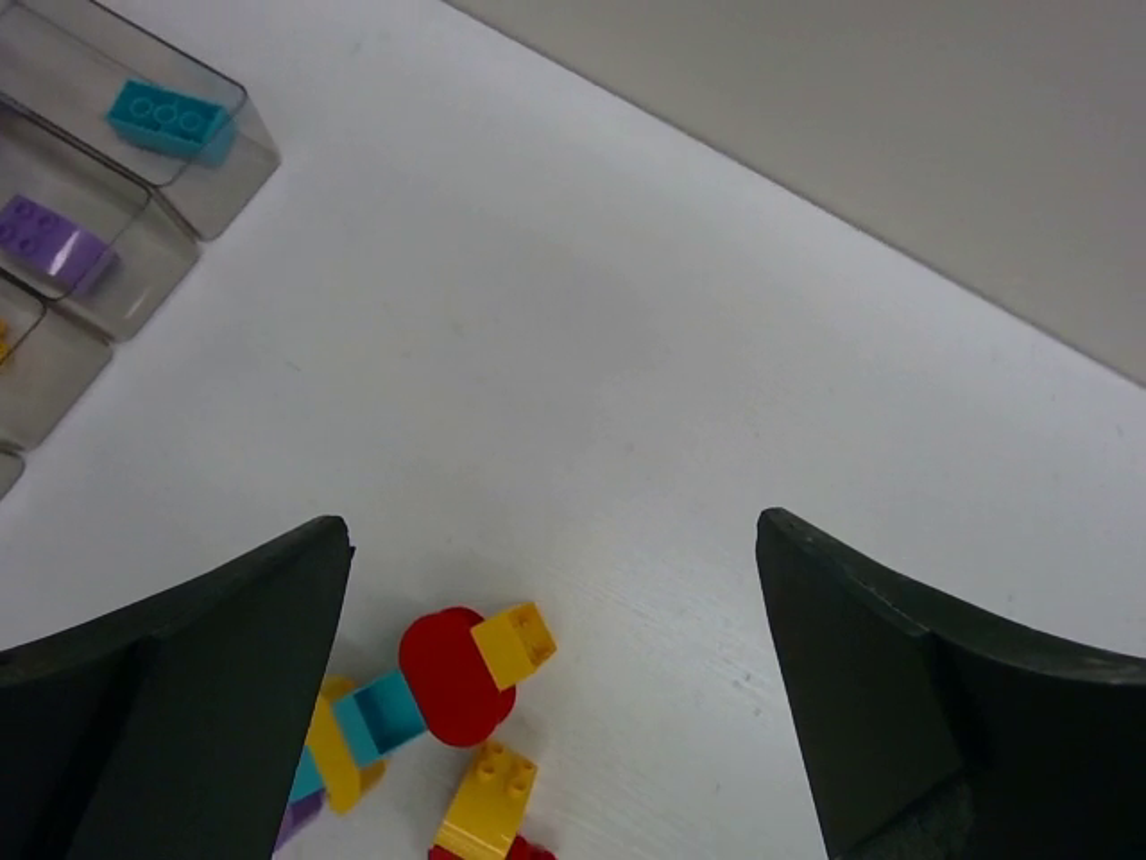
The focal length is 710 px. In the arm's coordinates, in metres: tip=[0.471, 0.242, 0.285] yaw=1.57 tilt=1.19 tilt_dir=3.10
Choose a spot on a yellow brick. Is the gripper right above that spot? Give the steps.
Yellow brick: at (487, 810)
Spot straight below the gripper: (533, 608)
Gap right in the image ~ -0.021 m
Gap up in the image ~ -0.091 m
Image right, in the arm's axes = (cos(yaw), sin(yaw)) = (cos(1.57), sin(1.57)) = (0.001, 1.000)
Image up, in the arm's axes = (-sin(yaw), cos(yaw)) = (-1.000, 0.001)
Move = gap right * image right + gap up * image up = -0.021 * (0.001, 1.000) + (-0.091) * (-1.000, 0.001) = (0.091, -0.021) m
New position = tip + move = (0.471, 0.242) + (0.091, -0.021) = (0.562, 0.221) m
Distance to move = sqrt(0.091**2 + (-0.021)**2) = 0.093 m
Lined up (within 0.02 m)? 0.093 >= 0.02, so no
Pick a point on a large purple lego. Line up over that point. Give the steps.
Large purple lego: at (38, 237)
Spot straight below the gripper: (533, 608)
Gap right in the image ~ -0.272 m
Gap up in the image ~ 0.196 m
Image right, in the arm's axes = (cos(yaw), sin(yaw)) = (cos(1.57), sin(1.57)) = (0.001, 1.000)
Image up, in the arm's axes = (-sin(yaw), cos(yaw)) = (-1.000, 0.001)
Move = gap right * image right + gap up * image up = -0.272 * (0.001, 1.000) + 0.196 * (-1.000, 0.001) = (-0.196, -0.272) m
New position = tip + move = (0.471, 0.242) + (-0.196, -0.272) = (0.275, -0.030) m
Distance to move = sqrt((-0.196)**2 + (-0.272)**2) = 0.335 m
Lined up already (within 0.02 m)? 0.335 >= 0.02, so no
